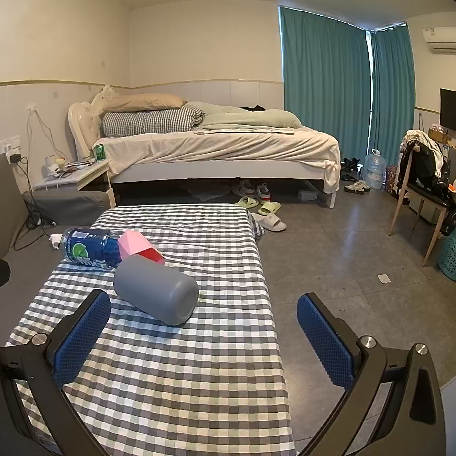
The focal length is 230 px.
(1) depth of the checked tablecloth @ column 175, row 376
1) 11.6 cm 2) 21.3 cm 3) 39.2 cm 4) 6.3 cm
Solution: 2
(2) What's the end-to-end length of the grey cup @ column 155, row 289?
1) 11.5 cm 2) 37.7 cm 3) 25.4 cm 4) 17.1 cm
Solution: 1
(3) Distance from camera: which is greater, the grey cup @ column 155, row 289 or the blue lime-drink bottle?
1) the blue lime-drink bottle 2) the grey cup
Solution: 1
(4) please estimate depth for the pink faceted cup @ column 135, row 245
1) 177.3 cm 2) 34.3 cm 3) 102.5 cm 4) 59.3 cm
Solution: 2
